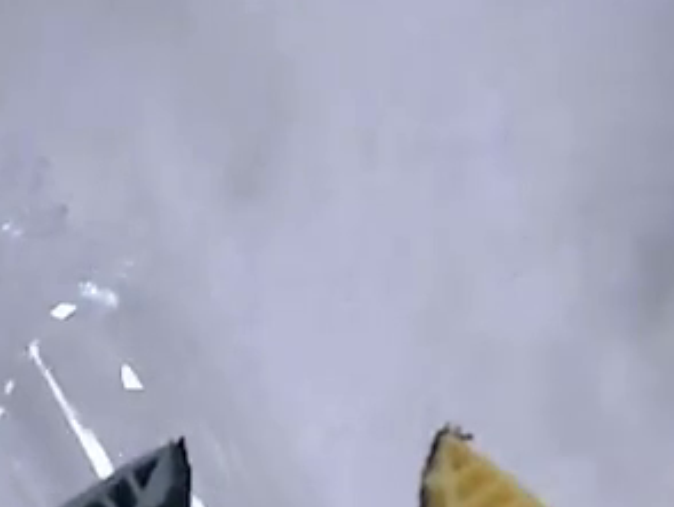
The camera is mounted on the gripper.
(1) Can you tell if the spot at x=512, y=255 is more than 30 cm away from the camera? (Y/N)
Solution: N
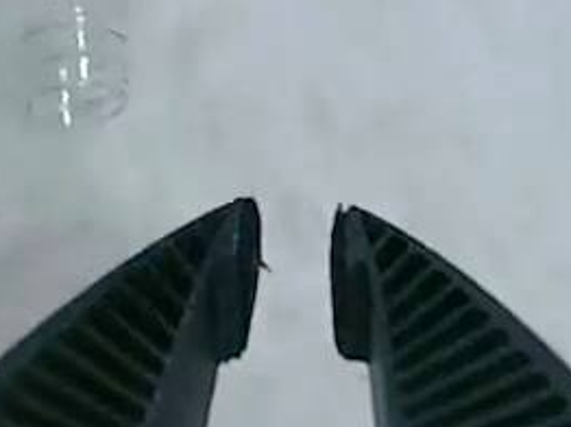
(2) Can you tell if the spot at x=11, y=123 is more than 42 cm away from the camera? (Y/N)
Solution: N
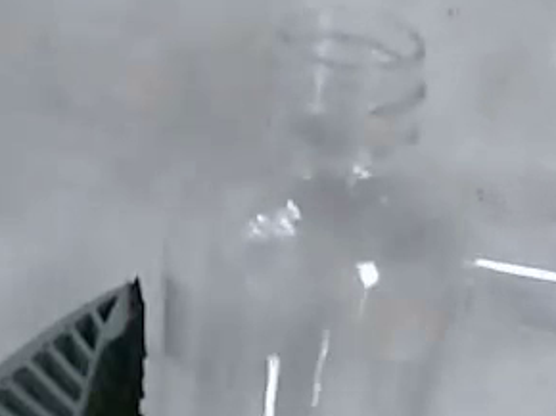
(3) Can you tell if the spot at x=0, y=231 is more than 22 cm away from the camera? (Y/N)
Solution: N
